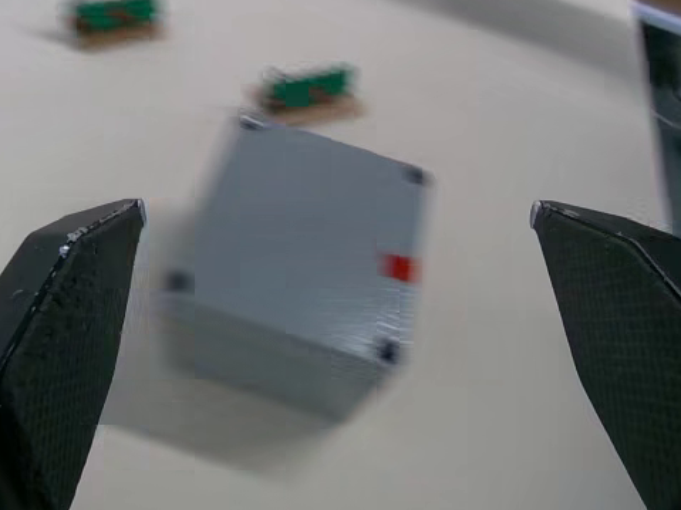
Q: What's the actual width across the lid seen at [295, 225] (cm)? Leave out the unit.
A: 6.7
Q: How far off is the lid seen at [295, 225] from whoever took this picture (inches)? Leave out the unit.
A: 6.9
